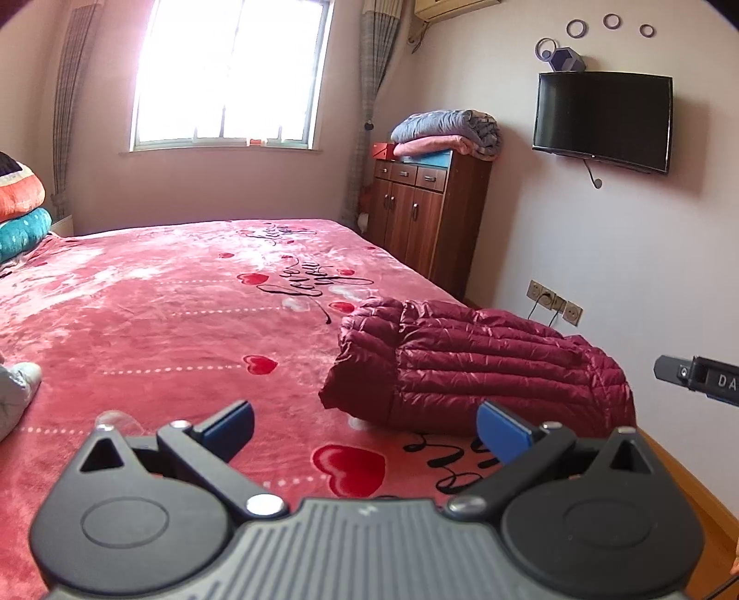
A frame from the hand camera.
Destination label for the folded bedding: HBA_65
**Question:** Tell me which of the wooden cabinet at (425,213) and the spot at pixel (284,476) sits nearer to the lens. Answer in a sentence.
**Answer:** Pretty sure it's the spot at pixel (284,476).

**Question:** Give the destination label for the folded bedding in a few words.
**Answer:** HBA_65

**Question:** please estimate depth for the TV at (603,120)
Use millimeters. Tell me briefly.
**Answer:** 940 millimetres, roughly.

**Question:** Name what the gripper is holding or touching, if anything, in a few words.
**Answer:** Nothing, it is empty

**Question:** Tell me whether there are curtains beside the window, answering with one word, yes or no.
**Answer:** Yes

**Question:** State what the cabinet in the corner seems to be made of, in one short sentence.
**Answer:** The cabinet seems to be made of wood.

